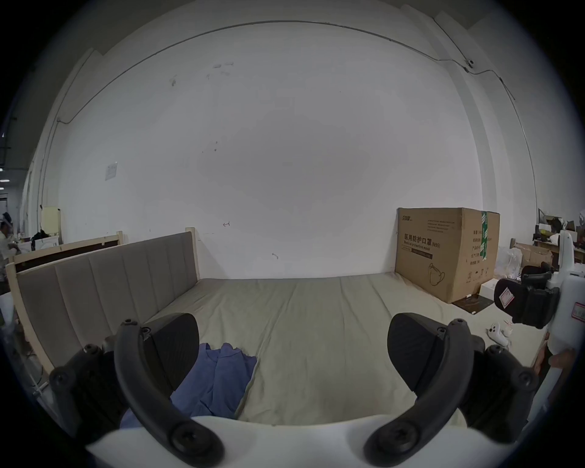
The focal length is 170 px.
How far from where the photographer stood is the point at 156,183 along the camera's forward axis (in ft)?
3.50

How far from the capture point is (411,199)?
1.13 m

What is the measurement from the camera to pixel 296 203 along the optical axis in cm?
112.0

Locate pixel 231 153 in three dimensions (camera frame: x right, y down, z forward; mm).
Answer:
(-423, -561, 1067)

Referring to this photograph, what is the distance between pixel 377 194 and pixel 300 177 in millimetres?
564

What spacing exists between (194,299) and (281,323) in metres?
0.52

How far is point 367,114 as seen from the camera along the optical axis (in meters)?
1.04

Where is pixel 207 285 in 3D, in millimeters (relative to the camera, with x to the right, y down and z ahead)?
(-565, 335, 1022)

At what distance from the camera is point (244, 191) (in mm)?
1101

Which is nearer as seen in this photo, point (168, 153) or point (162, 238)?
point (162, 238)

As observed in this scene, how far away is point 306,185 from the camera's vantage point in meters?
1.11

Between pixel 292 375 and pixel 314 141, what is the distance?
4.112 feet

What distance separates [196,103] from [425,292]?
209.9 cm

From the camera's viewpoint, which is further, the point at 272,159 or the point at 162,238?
the point at 272,159

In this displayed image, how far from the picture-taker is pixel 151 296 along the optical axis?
0.60 metres

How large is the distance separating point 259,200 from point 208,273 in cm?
64.4

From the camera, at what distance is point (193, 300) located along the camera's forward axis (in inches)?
31.25

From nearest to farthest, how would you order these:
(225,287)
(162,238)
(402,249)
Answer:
(162,238), (225,287), (402,249)

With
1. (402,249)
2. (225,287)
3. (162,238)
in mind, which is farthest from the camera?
(402,249)

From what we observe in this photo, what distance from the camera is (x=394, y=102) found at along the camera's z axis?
1018mm

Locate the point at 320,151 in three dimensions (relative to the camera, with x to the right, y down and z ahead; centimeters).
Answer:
(19.1, -56.7, 108.3)

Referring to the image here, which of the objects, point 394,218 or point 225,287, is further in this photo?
point 394,218

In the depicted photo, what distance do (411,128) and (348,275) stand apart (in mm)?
1332
